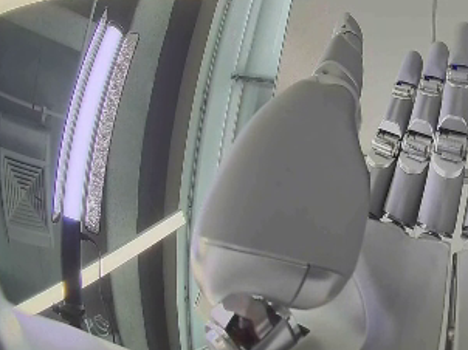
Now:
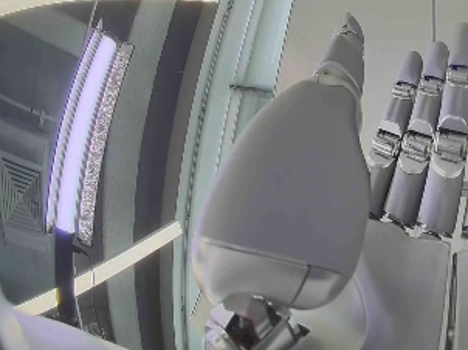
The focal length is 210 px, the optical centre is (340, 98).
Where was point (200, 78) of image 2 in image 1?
[202, 68]
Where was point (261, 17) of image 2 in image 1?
[261, 7]
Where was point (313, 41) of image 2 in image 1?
[315, 29]
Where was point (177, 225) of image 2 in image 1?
[180, 215]
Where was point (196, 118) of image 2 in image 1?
[197, 109]
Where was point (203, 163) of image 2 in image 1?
[206, 153]
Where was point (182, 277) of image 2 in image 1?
[185, 268]
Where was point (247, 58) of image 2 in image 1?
[248, 48]
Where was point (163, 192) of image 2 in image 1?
[166, 183]
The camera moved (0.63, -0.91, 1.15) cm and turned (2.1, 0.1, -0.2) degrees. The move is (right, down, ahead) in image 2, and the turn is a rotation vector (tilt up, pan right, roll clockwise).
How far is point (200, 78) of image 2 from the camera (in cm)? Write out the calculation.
In image 1: (202, 68)
Lens distortion: too large to triangulate
Depth by eye ≈ 142.2 cm
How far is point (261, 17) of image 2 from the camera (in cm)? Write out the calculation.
In image 1: (261, 7)
Lens distortion: too large to triangulate
Depth by eye ≈ 186.4 cm
